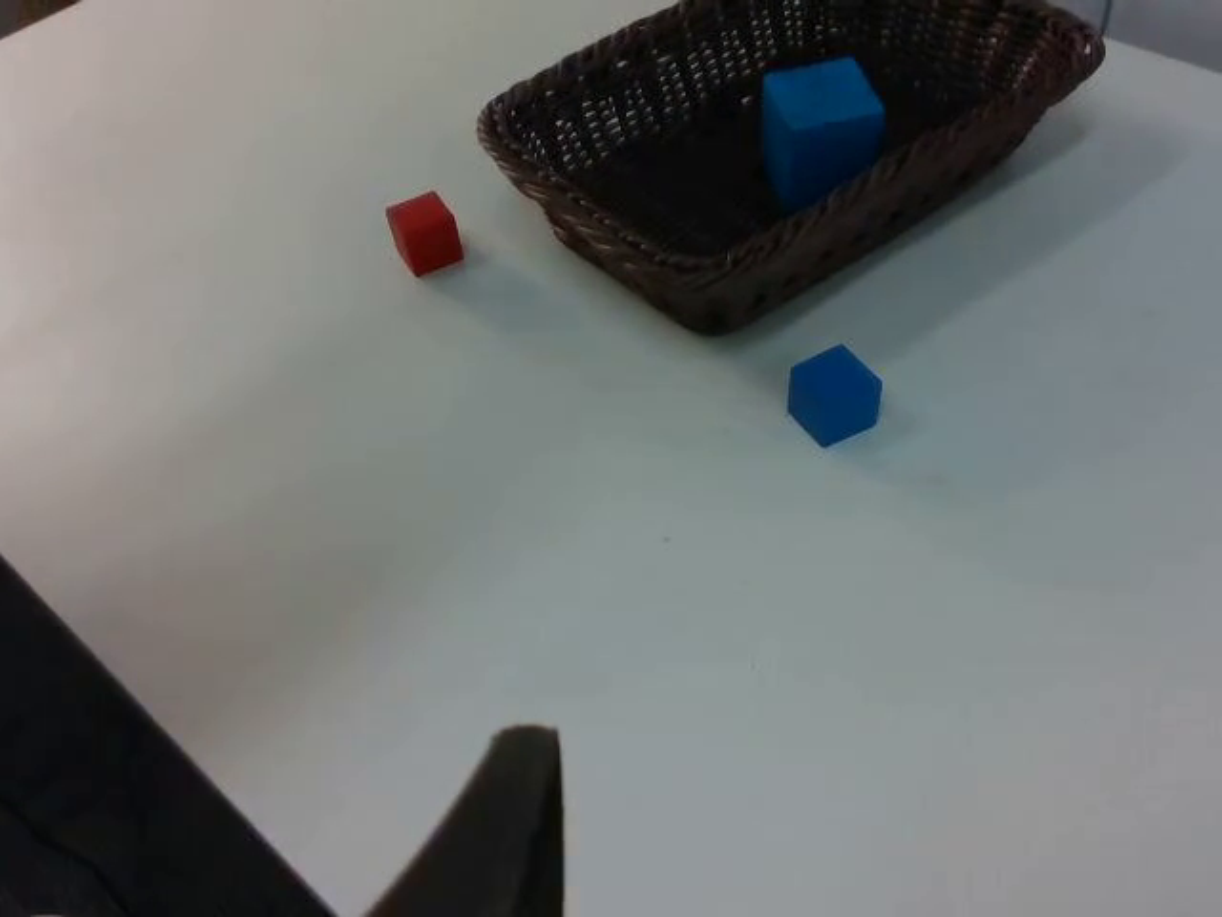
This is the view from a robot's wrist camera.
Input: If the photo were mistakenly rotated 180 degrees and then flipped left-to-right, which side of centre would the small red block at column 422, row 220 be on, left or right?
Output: Left
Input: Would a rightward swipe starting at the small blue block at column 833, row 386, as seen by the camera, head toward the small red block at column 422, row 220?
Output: No
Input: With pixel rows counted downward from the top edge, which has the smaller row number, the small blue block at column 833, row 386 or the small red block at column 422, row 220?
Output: The small red block
